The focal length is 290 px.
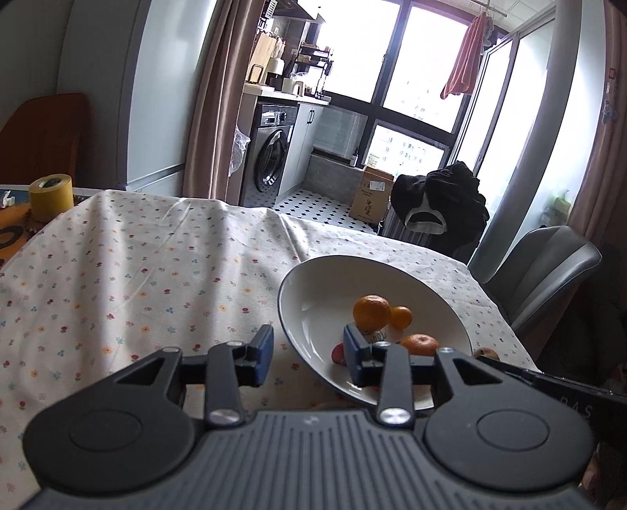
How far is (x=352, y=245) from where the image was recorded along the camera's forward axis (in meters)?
0.462

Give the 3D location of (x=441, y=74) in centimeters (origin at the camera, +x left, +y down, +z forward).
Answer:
(-118.4, -167.5, 202.0)

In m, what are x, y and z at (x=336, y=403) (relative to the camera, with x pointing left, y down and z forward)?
(-0.021, 0.108, 0.203)

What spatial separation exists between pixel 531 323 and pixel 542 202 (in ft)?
1.949

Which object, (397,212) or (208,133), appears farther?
(397,212)

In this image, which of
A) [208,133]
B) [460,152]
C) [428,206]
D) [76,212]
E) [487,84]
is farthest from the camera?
[460,152]

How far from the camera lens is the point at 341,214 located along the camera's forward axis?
2.496 metres

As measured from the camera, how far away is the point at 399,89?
2.244 m

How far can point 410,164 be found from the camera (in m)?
2.583

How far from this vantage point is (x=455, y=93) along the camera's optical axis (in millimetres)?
1708

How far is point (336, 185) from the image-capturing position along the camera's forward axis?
271.9 cm

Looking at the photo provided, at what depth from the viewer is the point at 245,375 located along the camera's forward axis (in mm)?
95

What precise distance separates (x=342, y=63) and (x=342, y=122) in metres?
0.616

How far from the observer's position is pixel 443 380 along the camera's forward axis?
7.6 cm

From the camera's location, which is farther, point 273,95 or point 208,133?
point 273,95

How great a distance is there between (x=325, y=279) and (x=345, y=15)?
115.64 inches

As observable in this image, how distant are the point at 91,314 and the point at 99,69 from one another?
2.971ft

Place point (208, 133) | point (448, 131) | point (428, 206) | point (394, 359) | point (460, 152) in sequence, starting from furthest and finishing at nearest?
point (448, 131) > point (460, 152) > point (428, 206) > point (208, 133) > point (394, 359)

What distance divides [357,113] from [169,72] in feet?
6.988

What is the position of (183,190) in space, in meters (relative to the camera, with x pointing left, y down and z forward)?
(0.519, -0.292, 1.101)

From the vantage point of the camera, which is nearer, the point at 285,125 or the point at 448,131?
the point at 285,125

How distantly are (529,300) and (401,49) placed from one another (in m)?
2.387

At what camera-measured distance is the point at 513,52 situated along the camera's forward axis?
117.1 centimetres
